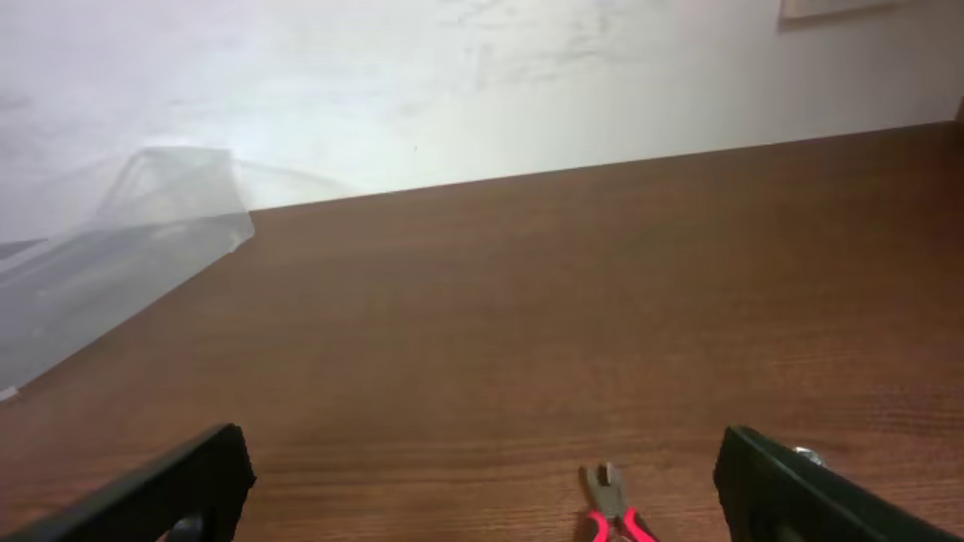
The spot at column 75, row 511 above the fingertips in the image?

no

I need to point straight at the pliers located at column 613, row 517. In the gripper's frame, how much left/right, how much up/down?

right 6.7 centimeters / down 14.0 centimeters

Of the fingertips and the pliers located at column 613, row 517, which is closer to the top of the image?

the fingertips

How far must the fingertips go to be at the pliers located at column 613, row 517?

18.2 centimeters

